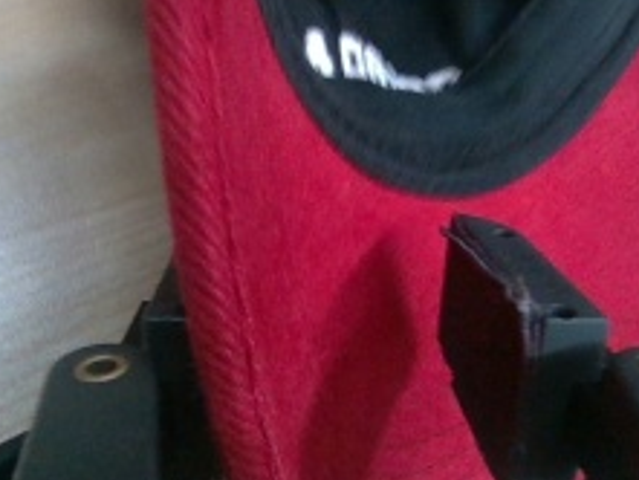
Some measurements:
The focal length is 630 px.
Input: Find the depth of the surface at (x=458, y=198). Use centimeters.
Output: It's about 15.4 cm away.
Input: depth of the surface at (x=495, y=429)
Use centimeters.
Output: About 8.6 cm from the camera.
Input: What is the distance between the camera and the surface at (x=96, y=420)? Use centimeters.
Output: Roughly 6.3 cm from the viewpoint.
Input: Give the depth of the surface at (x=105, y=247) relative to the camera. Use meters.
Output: That's 0.123 m.
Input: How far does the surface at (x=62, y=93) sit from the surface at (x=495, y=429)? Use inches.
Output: approx 4.2 in
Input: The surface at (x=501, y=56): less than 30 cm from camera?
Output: Yes
